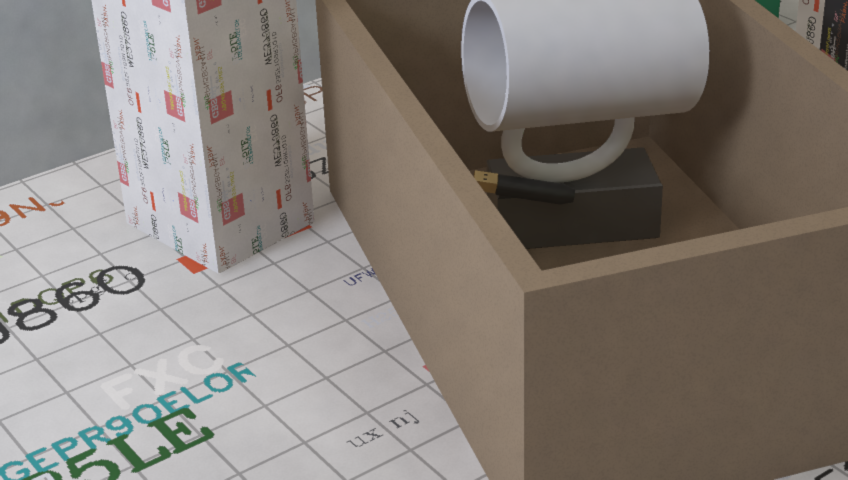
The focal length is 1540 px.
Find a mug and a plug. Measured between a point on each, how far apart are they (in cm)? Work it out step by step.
Mug: pixel (580, 70), depth ≈ 71.5 cm
Plug: pixel (525, 188), depth ≈ 76.5 cm
Offset across the image ≈ 5.8 cm
Depth offset = 76.5 - 71.5 = 5.0 cm
Straight-line distance = √(offset across the image² + depth offset²) = √(5.8² + 5.0²) = 7.7 cm
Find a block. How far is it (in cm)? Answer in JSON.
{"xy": [594, 207], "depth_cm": 78.2}
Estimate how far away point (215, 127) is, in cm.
74.9
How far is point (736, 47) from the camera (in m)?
0.766
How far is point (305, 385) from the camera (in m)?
0.705
